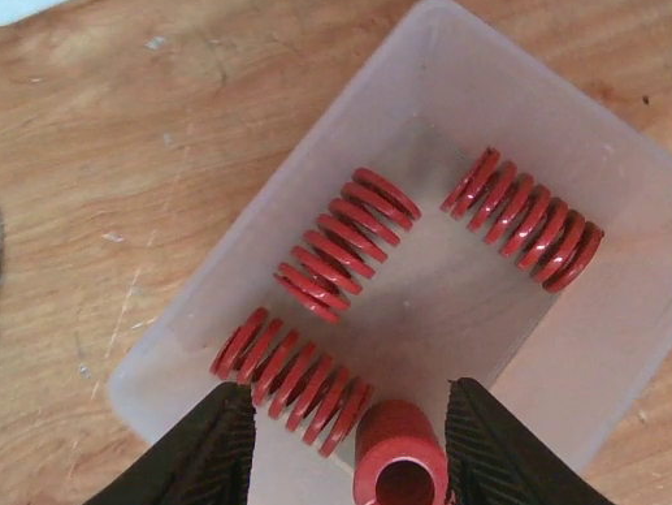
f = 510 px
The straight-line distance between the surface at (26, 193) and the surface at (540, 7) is 23 centimetres.
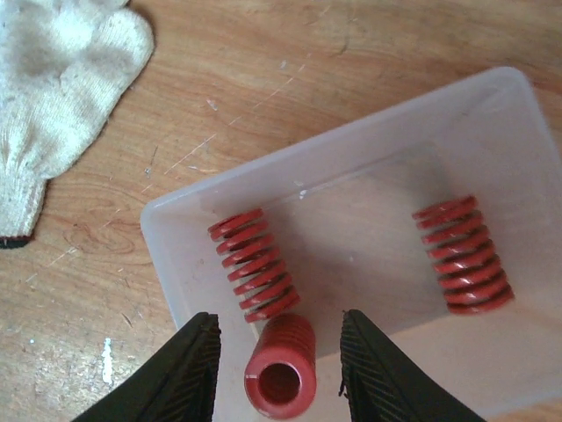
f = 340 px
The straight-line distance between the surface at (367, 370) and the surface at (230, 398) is 10 centimetres.
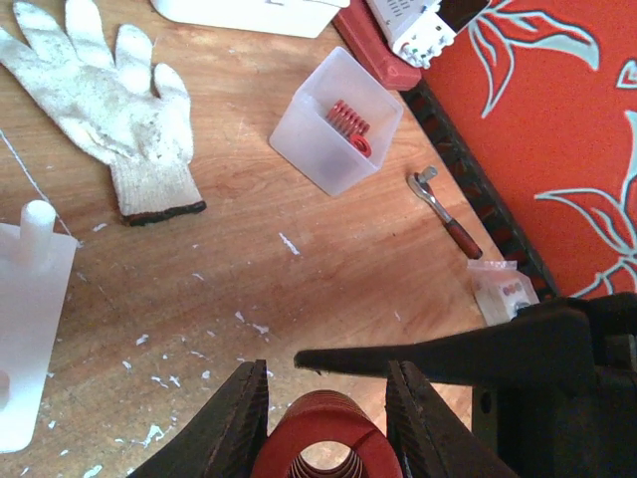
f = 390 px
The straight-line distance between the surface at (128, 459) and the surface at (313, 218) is 25 centimetres.
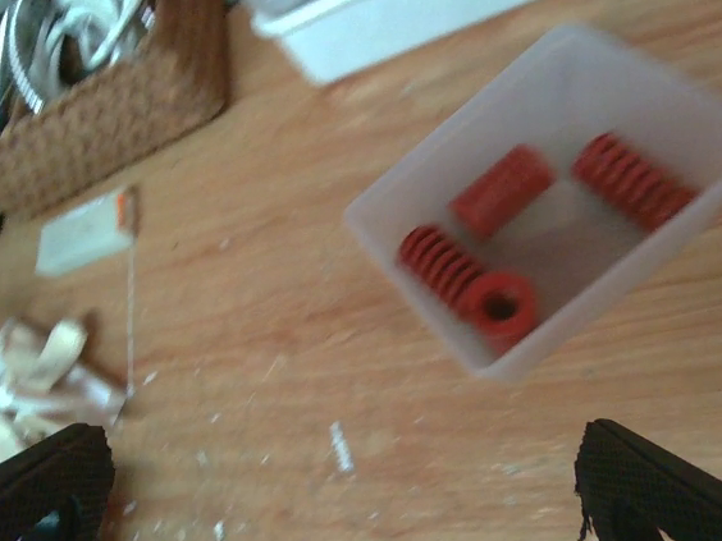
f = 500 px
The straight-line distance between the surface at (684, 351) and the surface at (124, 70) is 39 centimetres.
